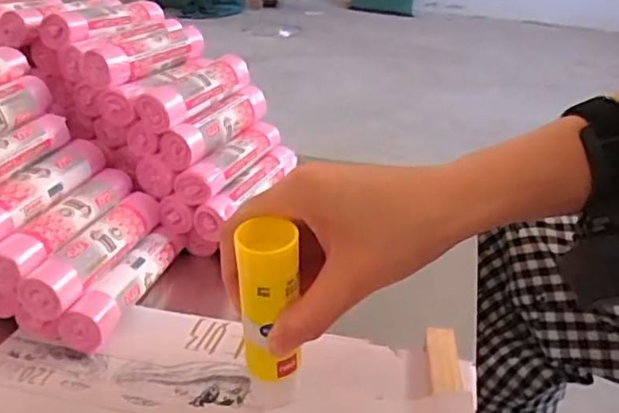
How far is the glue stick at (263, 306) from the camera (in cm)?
30.2
